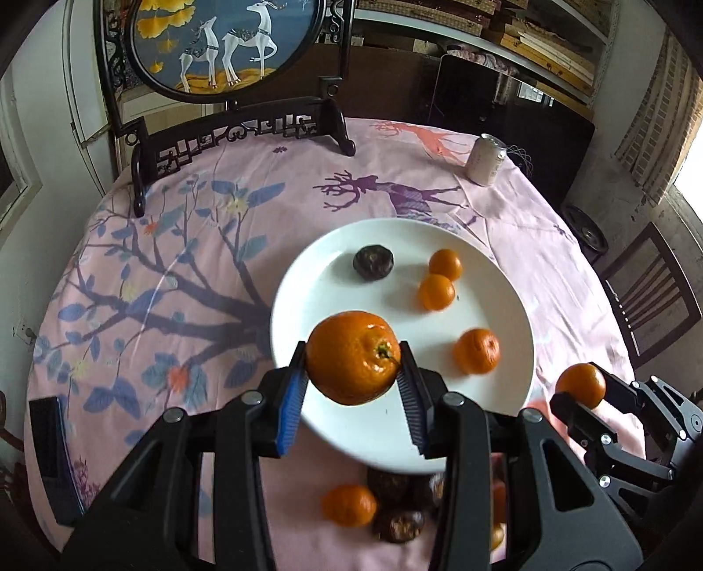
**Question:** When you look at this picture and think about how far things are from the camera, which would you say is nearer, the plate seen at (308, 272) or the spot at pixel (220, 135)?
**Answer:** the plate seen at (308, 272)

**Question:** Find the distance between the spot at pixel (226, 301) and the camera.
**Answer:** 25.2 cm

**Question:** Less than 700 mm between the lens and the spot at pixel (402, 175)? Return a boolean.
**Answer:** true

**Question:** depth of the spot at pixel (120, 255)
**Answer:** 27.0 cm

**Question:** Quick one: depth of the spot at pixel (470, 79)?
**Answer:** 185.0 cm

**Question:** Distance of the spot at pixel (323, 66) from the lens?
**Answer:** 81.6 cm

